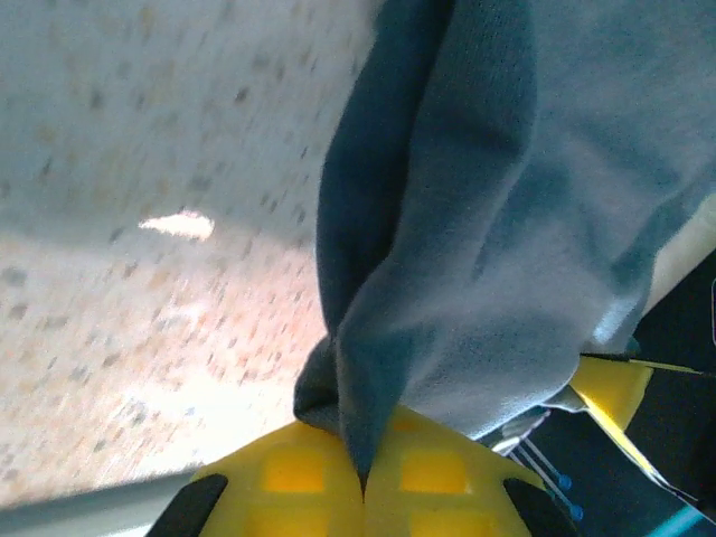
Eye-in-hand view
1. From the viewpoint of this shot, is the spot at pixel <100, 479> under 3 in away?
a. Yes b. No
b
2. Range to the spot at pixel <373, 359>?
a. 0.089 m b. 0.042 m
a
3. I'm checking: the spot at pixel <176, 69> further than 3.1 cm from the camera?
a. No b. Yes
b
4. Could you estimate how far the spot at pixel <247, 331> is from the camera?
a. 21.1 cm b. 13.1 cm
b
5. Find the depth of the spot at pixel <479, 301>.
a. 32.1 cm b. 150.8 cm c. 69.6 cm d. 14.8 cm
d
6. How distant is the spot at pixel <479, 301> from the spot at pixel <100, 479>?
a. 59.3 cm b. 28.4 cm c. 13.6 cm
c
